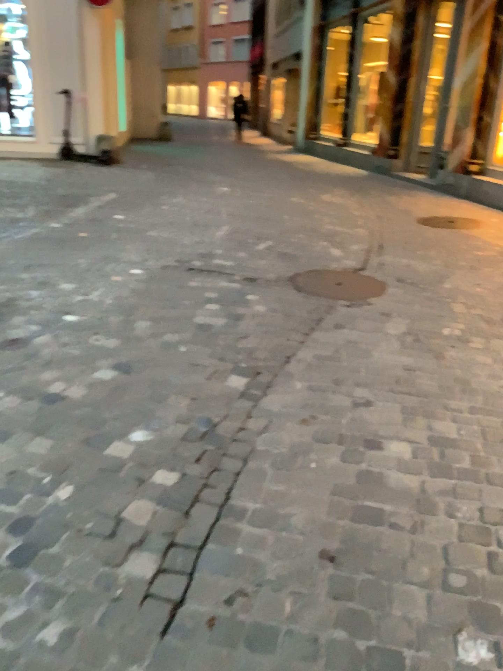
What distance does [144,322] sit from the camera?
3309 mm

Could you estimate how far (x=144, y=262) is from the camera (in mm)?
4484

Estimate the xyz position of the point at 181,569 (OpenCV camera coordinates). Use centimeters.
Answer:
(-20, 70, 162)

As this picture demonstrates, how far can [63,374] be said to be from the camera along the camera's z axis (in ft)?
8.69

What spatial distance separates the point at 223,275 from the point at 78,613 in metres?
3.06

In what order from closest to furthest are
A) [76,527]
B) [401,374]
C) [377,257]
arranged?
[76,527] → [401,374] → [377,257]

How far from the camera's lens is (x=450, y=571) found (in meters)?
1.62

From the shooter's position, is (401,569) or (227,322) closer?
(401,569)

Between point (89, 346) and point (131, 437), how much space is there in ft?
2.99

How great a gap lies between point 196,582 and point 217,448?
0.66m

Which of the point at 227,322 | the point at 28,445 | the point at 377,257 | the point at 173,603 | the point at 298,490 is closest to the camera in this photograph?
the point at 173,603

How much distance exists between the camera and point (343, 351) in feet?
10.1

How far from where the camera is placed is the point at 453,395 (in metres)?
2.62

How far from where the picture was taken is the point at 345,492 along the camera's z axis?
77.0 inches

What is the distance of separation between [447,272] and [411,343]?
1648 mm

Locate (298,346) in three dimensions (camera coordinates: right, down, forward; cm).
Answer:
(27, 10, 314)

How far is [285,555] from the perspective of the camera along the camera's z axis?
1675 mm

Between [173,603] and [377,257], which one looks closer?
[173,603]

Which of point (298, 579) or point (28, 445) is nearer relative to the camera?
point (298, 579)

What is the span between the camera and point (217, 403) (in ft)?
8.20

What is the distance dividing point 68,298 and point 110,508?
2.09 metres

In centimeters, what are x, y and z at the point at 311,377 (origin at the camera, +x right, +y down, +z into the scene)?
(31, 25, 278)

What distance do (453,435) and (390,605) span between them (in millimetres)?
972
